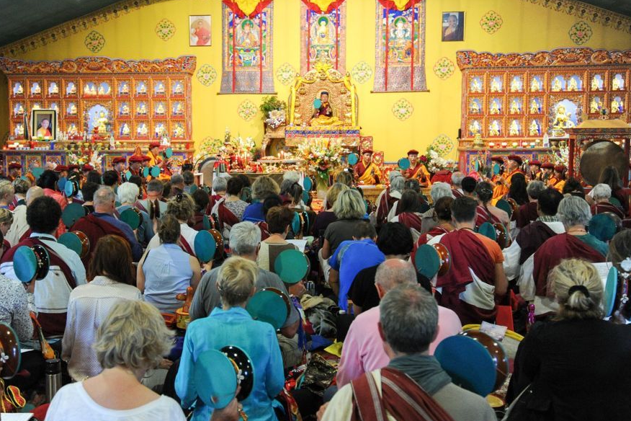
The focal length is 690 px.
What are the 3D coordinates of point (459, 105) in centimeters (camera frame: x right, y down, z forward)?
(368, -269, 1763)

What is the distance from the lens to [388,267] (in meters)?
3.31

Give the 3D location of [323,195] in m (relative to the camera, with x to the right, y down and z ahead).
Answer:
(0.16, -0.28, 12.98)

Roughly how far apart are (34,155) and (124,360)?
15.9m

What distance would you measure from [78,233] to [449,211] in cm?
295

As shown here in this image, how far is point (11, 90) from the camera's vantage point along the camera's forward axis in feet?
57.6

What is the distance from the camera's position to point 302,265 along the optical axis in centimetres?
429

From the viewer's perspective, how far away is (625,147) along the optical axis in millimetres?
11245

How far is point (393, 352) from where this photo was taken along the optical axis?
2.32 meters

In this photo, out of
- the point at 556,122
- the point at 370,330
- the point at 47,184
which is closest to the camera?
the point at 370,330

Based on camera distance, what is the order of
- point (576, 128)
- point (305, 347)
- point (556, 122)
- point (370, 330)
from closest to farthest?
point (370, 330)
point (305, 347)
point (576, 128)
point (556, 122)

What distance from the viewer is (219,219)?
738 cm

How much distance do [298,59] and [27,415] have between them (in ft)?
52.2

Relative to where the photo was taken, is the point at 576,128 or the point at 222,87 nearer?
the point at 576,128

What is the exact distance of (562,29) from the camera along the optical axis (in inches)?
680

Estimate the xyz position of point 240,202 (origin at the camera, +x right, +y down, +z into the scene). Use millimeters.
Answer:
(-810, -90, 7489)

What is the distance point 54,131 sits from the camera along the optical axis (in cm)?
1752

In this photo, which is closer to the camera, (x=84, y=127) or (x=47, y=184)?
(x=47, y=184)

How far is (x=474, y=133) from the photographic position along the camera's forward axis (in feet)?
56.1

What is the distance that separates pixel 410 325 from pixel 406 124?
15.8 m

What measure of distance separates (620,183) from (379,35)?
9478mm

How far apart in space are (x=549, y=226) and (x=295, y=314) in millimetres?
2590

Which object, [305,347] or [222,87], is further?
[222,87]
